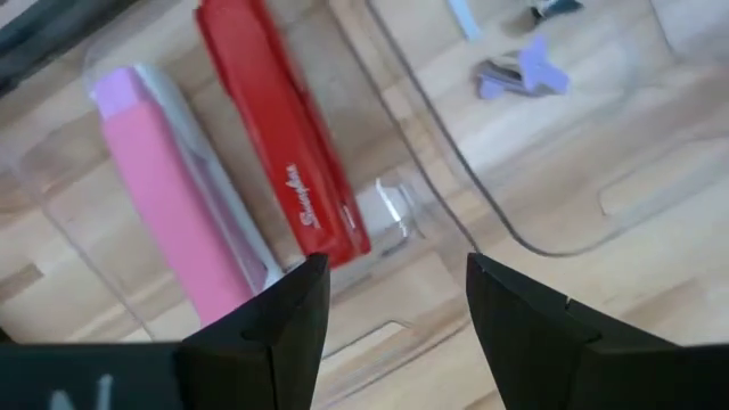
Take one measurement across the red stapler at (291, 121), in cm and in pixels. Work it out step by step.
Actual size ≈ 3.8 cm
Edge pixels: (252, 141), (315, 111)
Size in pixels = √((315 − 252)² + (141 − 111)²) = 70 px
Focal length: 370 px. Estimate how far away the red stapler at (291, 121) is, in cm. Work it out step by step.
Distance = focal length × actual size ÷ size in pixels = 370 × 3.8 ÷ 70 = 20.1 cm
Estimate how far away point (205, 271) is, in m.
0.196
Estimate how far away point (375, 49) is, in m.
0.244
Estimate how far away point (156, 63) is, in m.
0.239
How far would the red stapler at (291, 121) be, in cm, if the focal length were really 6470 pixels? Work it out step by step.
Distance = focal length × actual size ÷ size in pixels = 6470 × 3.8 ÷ 70 = 351.2 cm
